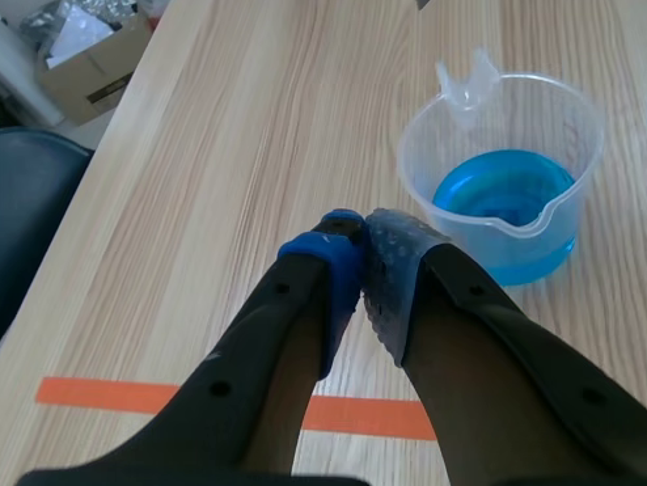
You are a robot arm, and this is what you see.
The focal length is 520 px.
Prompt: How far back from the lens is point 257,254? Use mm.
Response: around 375 millimeters

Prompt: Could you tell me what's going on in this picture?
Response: A pair of dark gripper fingers reaches over a light wooden table, with their tips close together. A translucent plastic cup holding some blue liquid stands to the right, and a strip of orange tape runs across the near part of the table. Off to the left are a dark seat and a cardboard box with some packaging in it.

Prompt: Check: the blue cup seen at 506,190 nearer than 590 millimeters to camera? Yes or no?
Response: yes

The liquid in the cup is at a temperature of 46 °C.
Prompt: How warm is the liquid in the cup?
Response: 46 °C

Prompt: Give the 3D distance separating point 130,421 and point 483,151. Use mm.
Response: around 282 millimeters

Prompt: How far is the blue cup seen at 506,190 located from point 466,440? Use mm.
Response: around 247 millimeters

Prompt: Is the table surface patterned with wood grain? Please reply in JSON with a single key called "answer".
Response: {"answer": "yes"}

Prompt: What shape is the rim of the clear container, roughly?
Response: Round, with a pouring spout

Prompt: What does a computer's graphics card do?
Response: It processes images and video so they can be shown on a screen.

